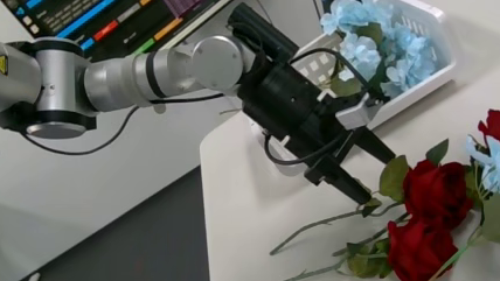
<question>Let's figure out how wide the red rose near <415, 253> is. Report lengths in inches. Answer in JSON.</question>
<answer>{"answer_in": 2.8}</answer>
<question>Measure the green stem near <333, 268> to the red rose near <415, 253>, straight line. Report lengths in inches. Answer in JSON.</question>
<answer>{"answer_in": 5.2}</answer>
